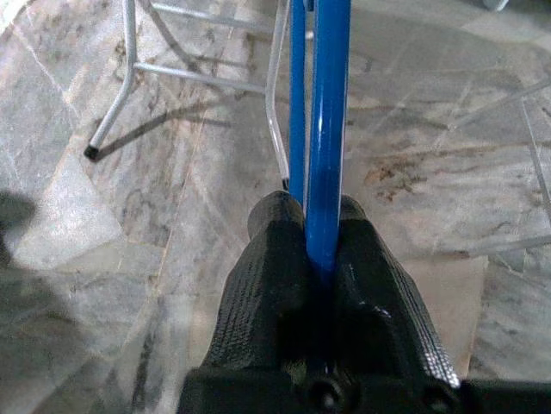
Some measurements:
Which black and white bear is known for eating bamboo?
The giant panda
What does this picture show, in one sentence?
A black gripper is closed around a shiny blue bar above a marbled stone-look floor.
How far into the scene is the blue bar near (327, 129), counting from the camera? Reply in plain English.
The distance from the camera to the blue bar near (327, 129) is 6.4 cm.
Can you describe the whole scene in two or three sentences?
The view looks down past a gripper with dark, textured fingers that has a glossy blue bar between them. Below is a grey marbled floor with brownish stains. Pale metal legs of what looks like a rack or stand are visible near the top left, with more thin metal bars at the right.
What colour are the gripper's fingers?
The gripper's fingers are black.
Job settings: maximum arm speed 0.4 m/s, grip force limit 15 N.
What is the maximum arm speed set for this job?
The maximum arm speed is 0.4 m/s.
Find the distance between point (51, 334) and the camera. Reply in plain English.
Point (51, 334) is at a depth of 67.6 cm.
